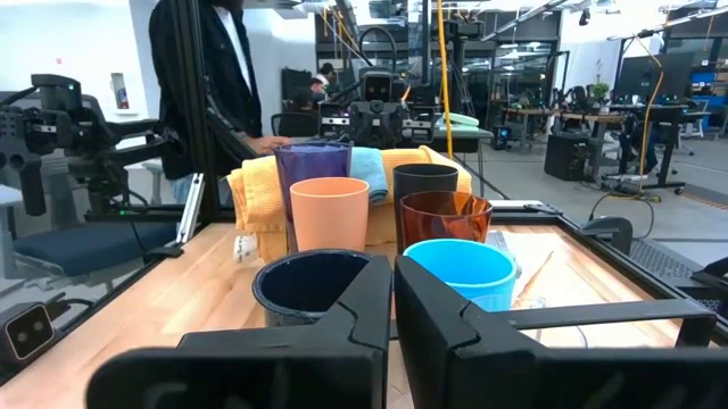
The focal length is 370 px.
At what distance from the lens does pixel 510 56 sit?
5.822 meters

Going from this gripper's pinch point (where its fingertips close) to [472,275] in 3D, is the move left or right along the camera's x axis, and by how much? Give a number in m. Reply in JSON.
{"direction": "right", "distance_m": 0.086}

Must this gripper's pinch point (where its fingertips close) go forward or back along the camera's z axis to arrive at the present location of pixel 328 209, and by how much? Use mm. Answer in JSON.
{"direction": "forward", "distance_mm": 232}

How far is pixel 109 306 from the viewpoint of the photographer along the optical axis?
1.562 feet

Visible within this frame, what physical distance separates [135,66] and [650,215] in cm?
620.2

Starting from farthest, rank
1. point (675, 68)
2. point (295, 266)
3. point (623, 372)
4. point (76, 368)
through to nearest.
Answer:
1. point (675, 68)
2. point (76, 368)
3. point (295, 266)
4. point (623, 372)

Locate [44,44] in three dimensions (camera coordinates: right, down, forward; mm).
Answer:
(-3665, -1879, 4255)

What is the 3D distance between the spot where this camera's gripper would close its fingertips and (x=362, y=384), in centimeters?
7.3

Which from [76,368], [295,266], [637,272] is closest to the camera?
[295,266]

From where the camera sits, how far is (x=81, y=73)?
14.788 ft

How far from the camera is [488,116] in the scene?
6136 millimetres

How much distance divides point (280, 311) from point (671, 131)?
577.8cm

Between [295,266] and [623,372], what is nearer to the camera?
[623,372]

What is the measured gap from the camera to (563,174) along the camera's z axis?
17.367ft

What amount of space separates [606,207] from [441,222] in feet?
14.518

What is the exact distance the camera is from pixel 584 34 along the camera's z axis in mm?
5439

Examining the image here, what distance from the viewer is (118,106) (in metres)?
4.781

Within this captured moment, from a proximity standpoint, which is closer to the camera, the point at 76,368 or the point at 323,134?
the point at 76,368

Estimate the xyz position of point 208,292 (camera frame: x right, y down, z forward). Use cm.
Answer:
(-21.1, 11.9, 51.1)

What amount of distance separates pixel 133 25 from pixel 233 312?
557.4 cm

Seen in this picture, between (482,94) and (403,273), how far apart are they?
6612mm

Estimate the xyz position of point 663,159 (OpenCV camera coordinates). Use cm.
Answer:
(389.1, -60.7, 471.5)

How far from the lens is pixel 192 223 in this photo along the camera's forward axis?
71.6 centimetres

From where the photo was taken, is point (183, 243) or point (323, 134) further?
point (183, 243)

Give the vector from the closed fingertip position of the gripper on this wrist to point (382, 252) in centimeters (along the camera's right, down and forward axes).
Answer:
(2.1, 4.9, 43.7)

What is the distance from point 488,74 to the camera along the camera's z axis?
235.24 inches

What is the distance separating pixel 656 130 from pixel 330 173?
5.671 m
